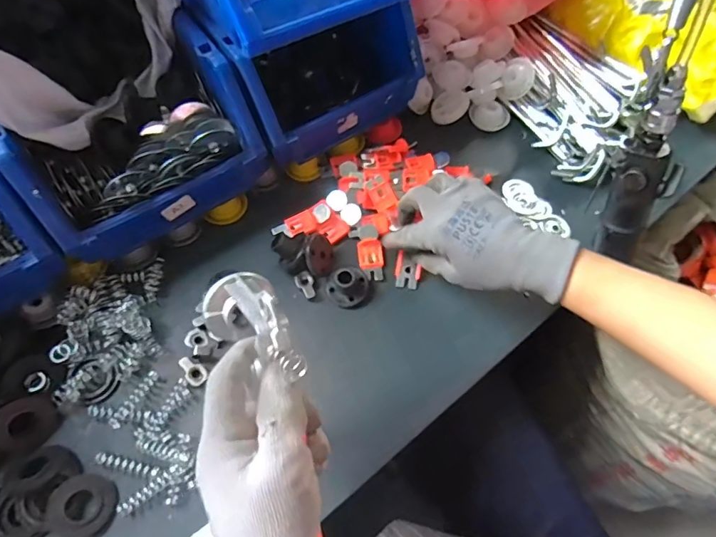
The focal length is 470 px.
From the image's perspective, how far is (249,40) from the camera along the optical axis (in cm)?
36.6

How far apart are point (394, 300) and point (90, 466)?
0.294 meters

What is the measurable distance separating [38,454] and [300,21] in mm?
409

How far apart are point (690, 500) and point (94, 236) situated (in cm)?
77.9

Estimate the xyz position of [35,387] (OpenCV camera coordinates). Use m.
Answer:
(-0.269, 0.099, 0.407)

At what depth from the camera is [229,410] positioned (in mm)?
258

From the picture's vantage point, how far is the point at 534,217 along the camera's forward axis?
51.9 centimetres

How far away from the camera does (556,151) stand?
0.563m

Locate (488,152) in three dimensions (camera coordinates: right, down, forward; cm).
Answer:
(16.0, -14.1, 56.8)

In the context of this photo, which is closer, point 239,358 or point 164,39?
point 239,358

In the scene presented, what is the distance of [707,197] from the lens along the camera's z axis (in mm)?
610

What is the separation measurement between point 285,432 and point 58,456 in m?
0.269

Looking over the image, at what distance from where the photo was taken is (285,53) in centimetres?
60.1

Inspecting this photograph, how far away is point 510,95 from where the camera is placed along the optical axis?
581mm

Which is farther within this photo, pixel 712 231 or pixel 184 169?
pixel 712 231

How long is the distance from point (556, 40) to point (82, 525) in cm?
73.2

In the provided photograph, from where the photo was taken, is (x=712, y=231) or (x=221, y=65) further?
(x=712, y=231)

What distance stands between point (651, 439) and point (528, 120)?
1.376 feet

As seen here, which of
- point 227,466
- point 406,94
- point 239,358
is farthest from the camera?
point 406,94

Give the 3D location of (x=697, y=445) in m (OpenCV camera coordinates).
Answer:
(0.351, 0.182, 0.481)

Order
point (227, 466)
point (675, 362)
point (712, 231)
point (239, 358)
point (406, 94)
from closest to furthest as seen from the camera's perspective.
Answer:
point (227, 466) < point (239, 358) < point (675, 362) < point (406, 94) < point (712, 231)

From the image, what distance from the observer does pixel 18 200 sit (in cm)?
37.2

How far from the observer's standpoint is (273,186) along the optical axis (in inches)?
21.09
